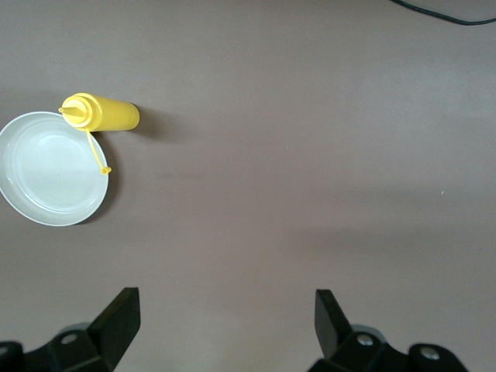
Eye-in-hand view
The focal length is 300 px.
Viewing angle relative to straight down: 12 degrees
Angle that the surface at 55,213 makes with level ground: 25 degrees
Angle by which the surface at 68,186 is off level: 2 degrees
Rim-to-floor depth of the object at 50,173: 1.7cm
